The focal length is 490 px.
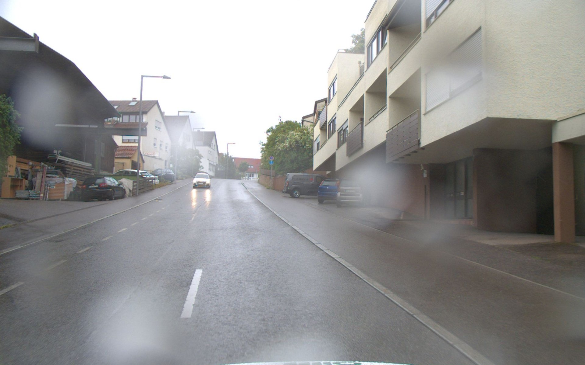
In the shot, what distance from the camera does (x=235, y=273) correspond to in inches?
322

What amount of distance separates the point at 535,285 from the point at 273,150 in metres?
45.9

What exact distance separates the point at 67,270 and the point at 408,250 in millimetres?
6932

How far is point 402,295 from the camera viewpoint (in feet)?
22.0

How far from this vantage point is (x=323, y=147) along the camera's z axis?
40728 mm

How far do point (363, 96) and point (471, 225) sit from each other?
11.2 m

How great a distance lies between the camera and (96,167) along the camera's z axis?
4122cm

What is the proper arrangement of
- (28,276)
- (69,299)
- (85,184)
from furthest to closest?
(85,184) > (28,276) > (69,299)

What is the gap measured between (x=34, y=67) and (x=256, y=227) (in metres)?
21.4

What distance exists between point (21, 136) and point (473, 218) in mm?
13861

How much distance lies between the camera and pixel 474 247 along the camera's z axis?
11504mm

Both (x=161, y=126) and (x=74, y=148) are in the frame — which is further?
(x=161, y=126)

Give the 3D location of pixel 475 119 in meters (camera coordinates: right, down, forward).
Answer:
(4.51, -1.45, 12.48)

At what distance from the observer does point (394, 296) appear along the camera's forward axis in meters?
6.56

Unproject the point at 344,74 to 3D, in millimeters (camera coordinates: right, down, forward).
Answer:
(3237, -6947, 34041)

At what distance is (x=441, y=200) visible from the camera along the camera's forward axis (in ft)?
67.0

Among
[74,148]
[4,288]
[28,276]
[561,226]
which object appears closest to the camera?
[4,288]

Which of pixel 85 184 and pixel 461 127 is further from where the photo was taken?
pixel 85 184

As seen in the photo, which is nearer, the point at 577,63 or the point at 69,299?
the point at 69,299

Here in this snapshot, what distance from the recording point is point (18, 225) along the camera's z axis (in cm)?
1470

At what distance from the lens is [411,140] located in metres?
17.2

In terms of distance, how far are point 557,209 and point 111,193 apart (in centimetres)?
2437

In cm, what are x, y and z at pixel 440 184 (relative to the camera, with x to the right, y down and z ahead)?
(598, 21, 2049)
